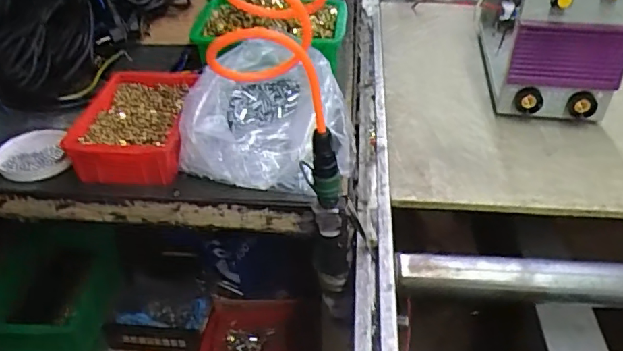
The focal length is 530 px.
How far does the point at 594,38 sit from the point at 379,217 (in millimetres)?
374

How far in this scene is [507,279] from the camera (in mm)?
585

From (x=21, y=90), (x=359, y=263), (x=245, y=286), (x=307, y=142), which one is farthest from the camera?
(x=245, y=286)

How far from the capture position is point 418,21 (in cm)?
108.9

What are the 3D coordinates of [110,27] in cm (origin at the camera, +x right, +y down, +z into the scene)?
(-32.6, -24.0, 86.0)

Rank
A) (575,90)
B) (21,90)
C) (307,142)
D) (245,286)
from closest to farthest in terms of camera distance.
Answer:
(307,142) → (575,90) → (21,90) → (245,286)

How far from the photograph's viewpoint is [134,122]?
27.88 inches

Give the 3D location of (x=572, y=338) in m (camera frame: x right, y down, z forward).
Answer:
(0.394, 0.245, 0.800)

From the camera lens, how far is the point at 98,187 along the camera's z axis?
2.099 feet

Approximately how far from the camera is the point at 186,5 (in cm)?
108.7

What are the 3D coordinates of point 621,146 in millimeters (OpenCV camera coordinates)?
(430, -40, 736)

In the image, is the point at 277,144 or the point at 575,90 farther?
the point at 575,90

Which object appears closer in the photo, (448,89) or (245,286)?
(448,89)

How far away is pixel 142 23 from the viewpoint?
0.92m

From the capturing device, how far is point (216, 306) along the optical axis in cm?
92.5

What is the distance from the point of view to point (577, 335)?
0.80 m

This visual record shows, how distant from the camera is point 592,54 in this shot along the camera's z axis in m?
0.71

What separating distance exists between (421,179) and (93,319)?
0.62 m

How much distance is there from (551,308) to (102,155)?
671 mm

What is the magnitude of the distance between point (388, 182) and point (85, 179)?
379 millimetres

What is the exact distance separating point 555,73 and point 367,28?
0.42 m

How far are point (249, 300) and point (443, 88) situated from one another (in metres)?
0.48
